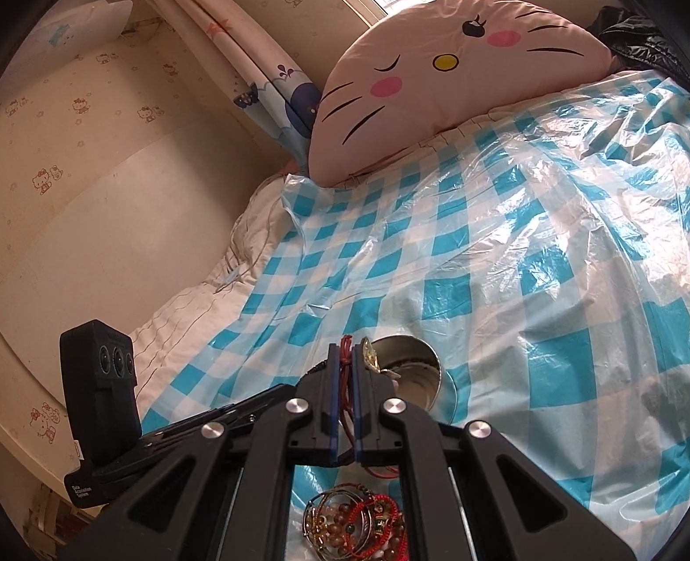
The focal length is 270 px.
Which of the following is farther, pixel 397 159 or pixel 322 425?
pixel 397 159

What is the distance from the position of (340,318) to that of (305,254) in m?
0.294

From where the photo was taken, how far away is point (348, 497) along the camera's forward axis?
0.175m

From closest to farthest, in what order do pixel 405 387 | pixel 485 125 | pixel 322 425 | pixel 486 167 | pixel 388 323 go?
pixel 322 425 < pixel 405 387 < pixel 388 323 < pixel 486 167 < pixel 485 125

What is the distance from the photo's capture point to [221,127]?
1024 millimetres

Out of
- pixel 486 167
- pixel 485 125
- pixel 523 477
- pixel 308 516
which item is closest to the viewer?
pixel 523 477

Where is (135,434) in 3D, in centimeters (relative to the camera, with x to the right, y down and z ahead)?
(-13.9, 10.0, 11.6)

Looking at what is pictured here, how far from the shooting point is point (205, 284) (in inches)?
29.37

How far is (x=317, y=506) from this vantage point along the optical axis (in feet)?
0.564

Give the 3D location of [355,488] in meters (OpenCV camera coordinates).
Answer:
(0.008, 0.173, 0.178)

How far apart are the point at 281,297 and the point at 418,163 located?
496 mm

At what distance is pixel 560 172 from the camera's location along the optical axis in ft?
0.851

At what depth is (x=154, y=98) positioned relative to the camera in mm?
760

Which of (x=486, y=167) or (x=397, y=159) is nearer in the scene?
(x=486, y=167)

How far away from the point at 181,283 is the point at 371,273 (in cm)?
66.7

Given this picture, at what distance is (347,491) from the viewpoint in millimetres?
175

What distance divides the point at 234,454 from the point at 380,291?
30.8 centimetres

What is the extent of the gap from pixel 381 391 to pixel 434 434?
26mm

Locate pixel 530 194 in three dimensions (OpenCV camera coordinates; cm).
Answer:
(25.8, -12.2, 29.9)

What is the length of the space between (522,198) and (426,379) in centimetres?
27.9

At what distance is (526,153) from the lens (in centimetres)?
36.8

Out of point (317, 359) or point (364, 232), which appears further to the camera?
point (364, 232)

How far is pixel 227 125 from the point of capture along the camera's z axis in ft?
3.449
